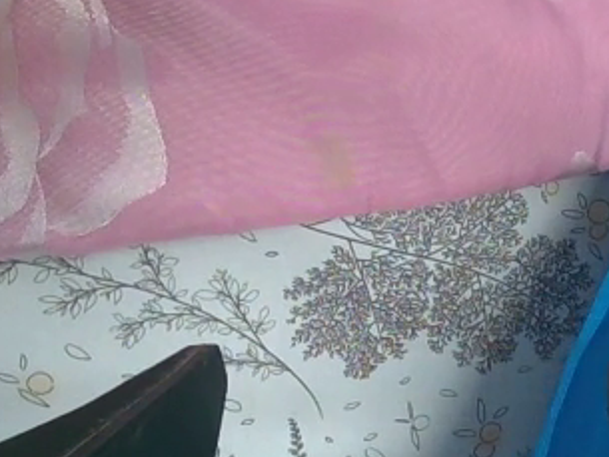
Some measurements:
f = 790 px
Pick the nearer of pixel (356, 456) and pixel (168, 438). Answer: Pixel (168, 438)
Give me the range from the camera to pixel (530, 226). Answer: Approximately 11.1 inches
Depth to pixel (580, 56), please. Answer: Approximately 10.1 inches
